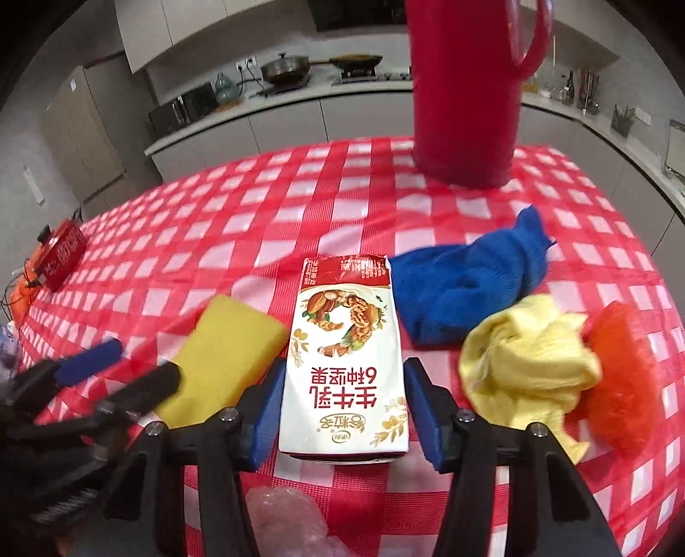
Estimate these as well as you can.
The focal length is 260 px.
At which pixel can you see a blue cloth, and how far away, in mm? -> 466,287, 140 mm
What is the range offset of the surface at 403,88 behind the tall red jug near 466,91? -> 856 mm.
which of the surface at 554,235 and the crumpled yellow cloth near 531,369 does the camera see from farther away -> The surface at 554,235.
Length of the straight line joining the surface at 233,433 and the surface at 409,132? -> 1536 mm.
